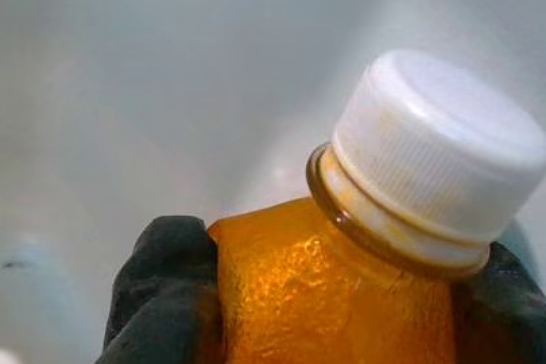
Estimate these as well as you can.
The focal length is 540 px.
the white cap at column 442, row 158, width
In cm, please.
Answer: Around 3 cm, I'd say.
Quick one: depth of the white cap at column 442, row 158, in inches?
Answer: The camera is 3 in from the white cap at column 442, row 158.
